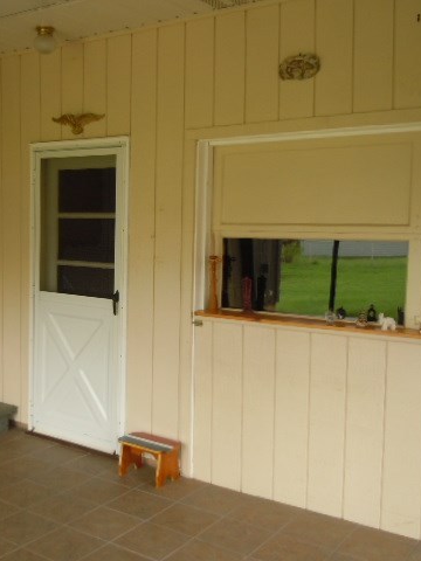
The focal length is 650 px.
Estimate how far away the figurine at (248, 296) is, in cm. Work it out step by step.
Edge pixels: (248, 276), (248, 312)
Physical size ≈ 22.8 cm
Apparent size = 312 - 276 = 36 px
Distance = focal length · physical size / apparent size = 650 · 22.8 / 36 = 411.7 cm
